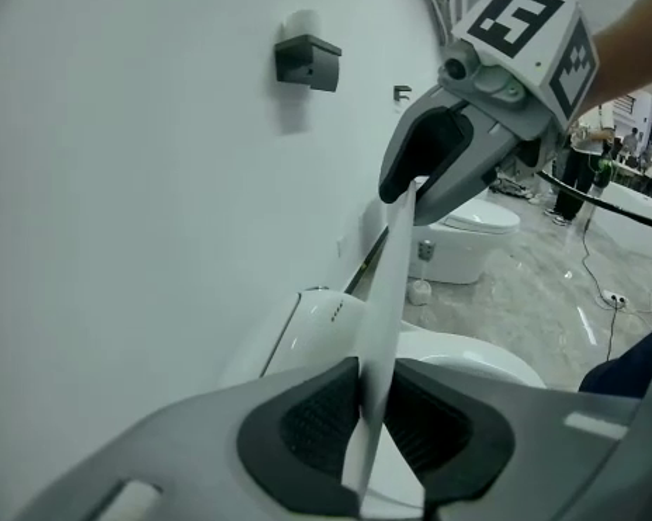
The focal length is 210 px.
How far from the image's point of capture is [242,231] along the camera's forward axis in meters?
0.511

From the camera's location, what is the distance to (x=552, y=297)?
33.56 inches

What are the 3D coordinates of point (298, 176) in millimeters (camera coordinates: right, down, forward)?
(-90, -260, 642)

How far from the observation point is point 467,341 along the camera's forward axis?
0.420 m

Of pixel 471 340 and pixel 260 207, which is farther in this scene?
pixel 260 207

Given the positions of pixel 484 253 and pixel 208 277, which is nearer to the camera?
pixel 208 277

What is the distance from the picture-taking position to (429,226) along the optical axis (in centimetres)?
95.3

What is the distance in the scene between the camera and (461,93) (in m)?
0.118

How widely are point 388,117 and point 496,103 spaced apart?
141.5 cm

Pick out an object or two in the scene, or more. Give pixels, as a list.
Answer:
- small dark box (305, 61)
- lid (391, 264)

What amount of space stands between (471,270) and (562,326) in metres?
0.641

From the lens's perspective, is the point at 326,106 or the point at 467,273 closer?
the point at 326,106

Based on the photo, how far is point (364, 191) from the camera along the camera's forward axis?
111.1cm

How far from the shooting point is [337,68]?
19.10 inches

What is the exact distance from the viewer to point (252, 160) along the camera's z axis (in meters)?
0.485

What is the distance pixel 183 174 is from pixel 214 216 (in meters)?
0.108

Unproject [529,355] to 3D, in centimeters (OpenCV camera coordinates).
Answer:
(91.7, 46.6, 66.1)

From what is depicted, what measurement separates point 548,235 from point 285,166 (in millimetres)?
2353
